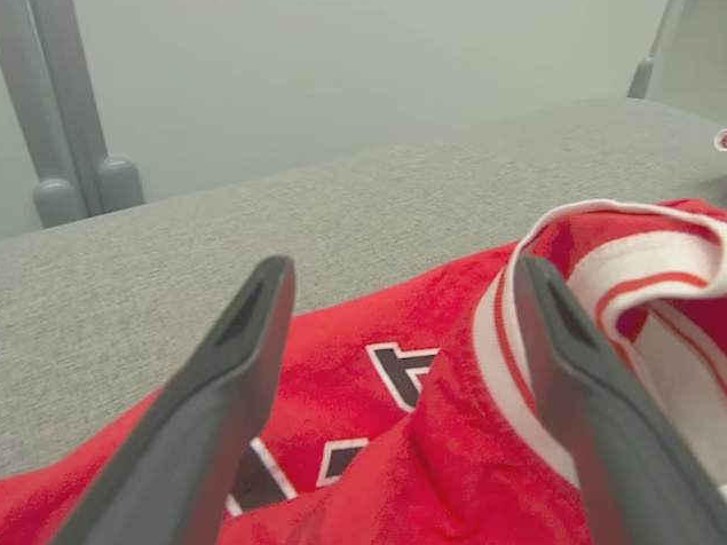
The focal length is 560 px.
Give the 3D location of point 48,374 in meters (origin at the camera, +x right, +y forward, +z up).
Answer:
(-0.122, 0.223, -0.040)

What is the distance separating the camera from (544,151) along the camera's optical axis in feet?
1.371

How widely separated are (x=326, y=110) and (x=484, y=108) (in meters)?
0.289

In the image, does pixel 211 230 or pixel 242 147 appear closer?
pixel 211 230

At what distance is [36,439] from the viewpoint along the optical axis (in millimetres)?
200

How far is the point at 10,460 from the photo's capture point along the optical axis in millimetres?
193

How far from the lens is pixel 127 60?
0.565 m

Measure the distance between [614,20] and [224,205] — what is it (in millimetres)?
877

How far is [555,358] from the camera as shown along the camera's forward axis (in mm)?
78

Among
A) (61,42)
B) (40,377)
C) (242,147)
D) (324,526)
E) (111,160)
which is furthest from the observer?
(242,147)

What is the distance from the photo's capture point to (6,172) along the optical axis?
1.823 ft

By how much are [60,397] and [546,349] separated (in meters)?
0.197

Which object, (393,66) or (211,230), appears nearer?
(211,230)

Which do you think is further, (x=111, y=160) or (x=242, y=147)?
(x=242, y=147)

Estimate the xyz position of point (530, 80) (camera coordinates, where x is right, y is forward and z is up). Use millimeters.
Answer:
(276, 899, 317)

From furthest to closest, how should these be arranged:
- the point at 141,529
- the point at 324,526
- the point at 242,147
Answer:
the point at 242,147 > the point at 324,526 > the point at 141,529

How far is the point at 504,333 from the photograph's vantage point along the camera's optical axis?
16.6 centimetres

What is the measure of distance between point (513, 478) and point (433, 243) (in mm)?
154

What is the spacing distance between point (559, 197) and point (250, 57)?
0.425 metres

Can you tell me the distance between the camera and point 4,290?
26.6 cm

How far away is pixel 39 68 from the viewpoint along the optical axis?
52.4 centimetres

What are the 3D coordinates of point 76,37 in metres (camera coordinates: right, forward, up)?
(-0.274, 0.529, 0.225)
